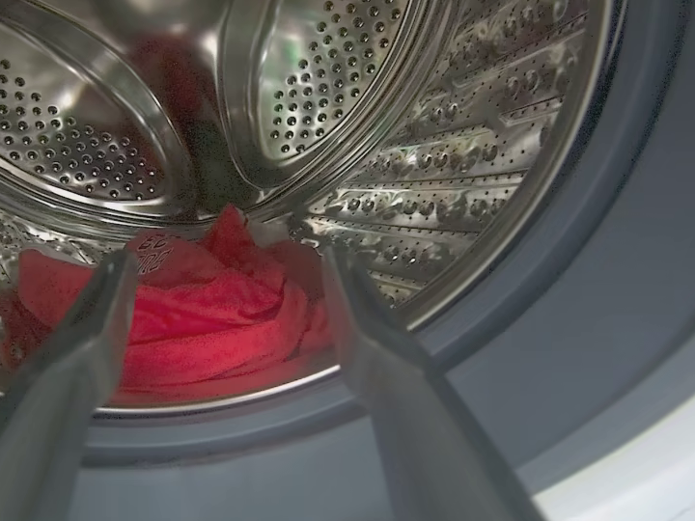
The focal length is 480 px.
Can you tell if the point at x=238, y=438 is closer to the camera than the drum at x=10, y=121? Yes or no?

Yes

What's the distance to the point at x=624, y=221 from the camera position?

0.176m

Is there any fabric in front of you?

Yes, there is.

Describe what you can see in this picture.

Two grey gripper fingers reach into the shiny metal drum of a washing machine, where a crumpled red cloth lies at the bottom inside a grey door seal.

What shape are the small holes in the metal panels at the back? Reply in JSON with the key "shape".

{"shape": "round"}

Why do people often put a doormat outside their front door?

So that people can wipe dirt off their shoes before coming inside.

